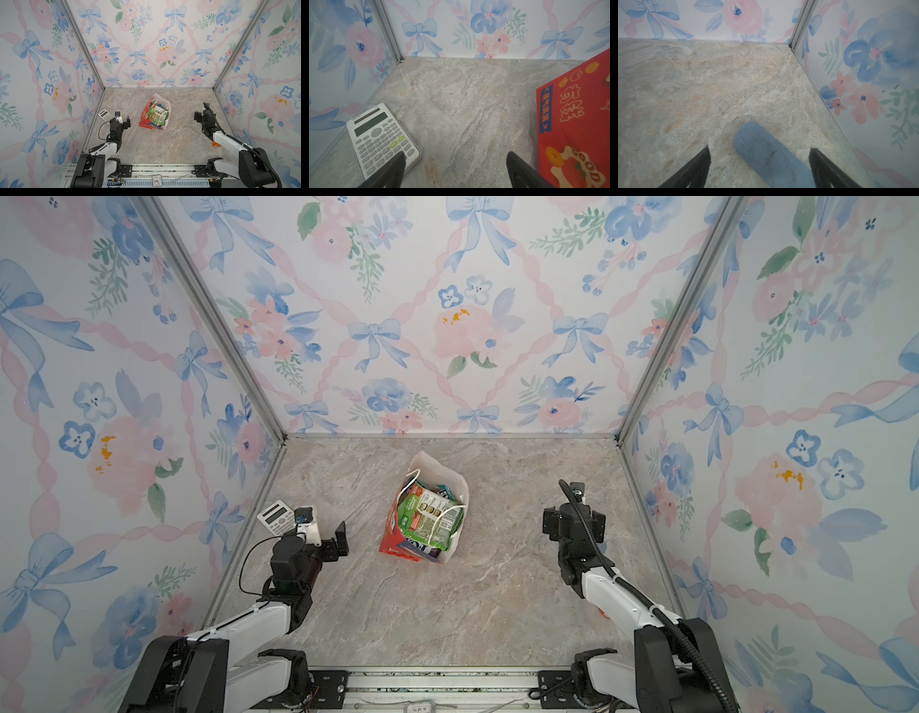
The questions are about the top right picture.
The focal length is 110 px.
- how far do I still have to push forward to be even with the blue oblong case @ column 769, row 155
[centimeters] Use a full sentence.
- Along the gripper's pointing direction, the blue oblong case @ column 769, row 155 lies ahead of the fingertips by 5.4 cm.
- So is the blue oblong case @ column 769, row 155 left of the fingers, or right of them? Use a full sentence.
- With respect to the fingers, the blue oblong case @ column 769, row 155 is located on the right.
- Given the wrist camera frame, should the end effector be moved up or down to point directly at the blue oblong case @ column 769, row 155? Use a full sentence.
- From the wrist cam's viewpoint, getting the tool on the blue oblong case @ column 769, row 155 means going down.
